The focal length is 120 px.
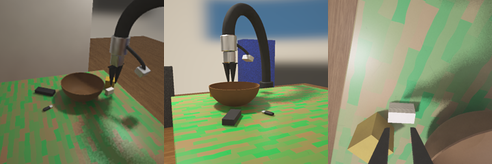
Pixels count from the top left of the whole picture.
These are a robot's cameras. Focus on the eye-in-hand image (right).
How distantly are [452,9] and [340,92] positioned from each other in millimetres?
1240

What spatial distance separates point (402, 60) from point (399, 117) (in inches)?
3.25

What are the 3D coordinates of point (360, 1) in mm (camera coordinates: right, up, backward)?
(-56, 92, -128)

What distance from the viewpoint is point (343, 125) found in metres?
0.201

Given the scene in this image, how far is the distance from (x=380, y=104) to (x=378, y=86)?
33 mm

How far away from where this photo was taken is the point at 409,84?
17.9cm

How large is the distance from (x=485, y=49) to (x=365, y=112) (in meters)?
0.204

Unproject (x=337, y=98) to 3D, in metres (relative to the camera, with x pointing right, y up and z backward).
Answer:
(-0.747, -0.175, -1.143)

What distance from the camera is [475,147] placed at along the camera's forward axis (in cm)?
24.7

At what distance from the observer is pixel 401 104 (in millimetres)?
189

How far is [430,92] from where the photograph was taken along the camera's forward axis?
7.41 inches

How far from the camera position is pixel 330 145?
1.408 m

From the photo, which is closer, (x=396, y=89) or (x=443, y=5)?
(x=443, y=5)

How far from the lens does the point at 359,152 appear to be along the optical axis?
0.164 meters

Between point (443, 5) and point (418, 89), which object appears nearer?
point (443, 5)

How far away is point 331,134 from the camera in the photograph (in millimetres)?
1338
